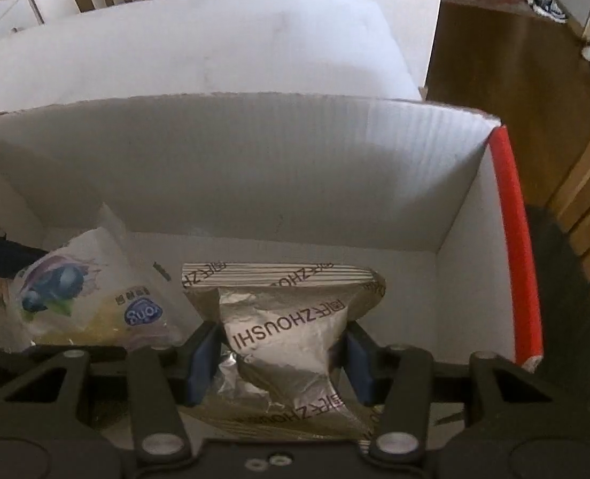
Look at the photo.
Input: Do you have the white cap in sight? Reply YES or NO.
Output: NO
Input: The surface at (524, 22) is less than 410 cm from camera, true? Reply YES or NO.
Output: YES
Input: Point to a blueberry packet, then give the depth in centimeters.
Output: (87, 299), 14.9 cm
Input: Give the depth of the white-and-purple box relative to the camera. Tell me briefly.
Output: This photo doesn't show any white-and-purple box.
